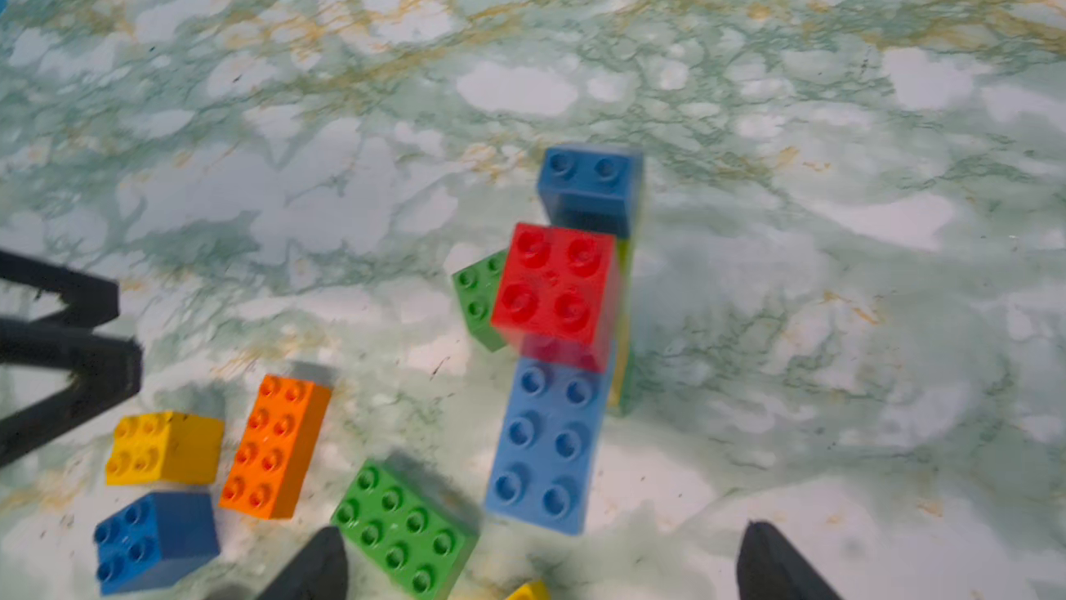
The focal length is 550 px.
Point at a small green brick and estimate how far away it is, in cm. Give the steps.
Location: (409, 539)
Edges: (346, 494), (457, 576)
Apparent size = √((457 - 346)² + (576 - 494)²) = 138 px
Physical size ≈ 6.4 cm
Distance = focal length × physical size / apparent size = 550 × 6.4 / 138 = 25.5 cm
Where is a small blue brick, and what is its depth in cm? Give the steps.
Location: (158, 535)
Edges: (147, 494), (161, 587)
Apparent size = √((161 - 147)² + (587 - 494)²) = 94 px
Physical size ≈ 4.4 cm
Distance = focal length × physical size / apparent size = 550 × 4.4 / 94 = 25.7 cm
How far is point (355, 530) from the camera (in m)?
0.255
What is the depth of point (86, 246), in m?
0.386
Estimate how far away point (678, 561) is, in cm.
24.1
